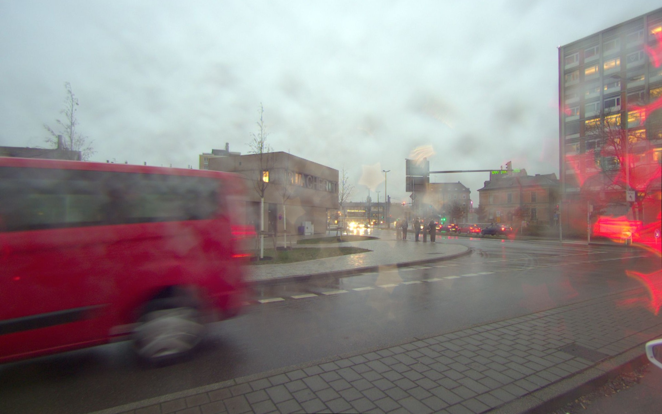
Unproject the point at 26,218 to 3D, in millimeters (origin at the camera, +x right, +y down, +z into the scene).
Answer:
(-2612, 75, 2883)

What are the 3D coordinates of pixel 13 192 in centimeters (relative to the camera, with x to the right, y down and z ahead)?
(-270, -14, 286)

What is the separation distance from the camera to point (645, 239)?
23413 mm

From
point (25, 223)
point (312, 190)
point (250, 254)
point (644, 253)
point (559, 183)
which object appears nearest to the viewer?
point (25, 223)

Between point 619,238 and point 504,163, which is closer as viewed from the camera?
point 619,238

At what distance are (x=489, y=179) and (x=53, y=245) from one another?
6377 centimetres

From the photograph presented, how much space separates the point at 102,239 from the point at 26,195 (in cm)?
66

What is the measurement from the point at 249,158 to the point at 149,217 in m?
30.4

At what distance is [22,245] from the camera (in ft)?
9.24

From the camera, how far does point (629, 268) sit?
23859 millimetres

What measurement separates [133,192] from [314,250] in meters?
13.3

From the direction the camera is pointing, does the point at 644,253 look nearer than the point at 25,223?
No

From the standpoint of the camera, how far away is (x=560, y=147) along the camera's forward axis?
72.8m

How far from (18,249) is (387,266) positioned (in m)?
9.26

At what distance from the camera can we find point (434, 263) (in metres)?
11.1

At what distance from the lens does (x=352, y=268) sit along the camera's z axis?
9.98 metres

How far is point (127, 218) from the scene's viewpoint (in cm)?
326

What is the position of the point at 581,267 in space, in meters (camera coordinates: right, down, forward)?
(18.80, 4.20, 25.72)

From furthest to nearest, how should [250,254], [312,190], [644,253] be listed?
1. [312,190]
2. [644,253]
3. [250,254]

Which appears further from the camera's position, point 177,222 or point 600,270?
point 600,270

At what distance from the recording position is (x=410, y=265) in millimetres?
10718

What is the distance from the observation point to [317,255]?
45.8 ft

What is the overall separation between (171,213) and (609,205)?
99.1ft
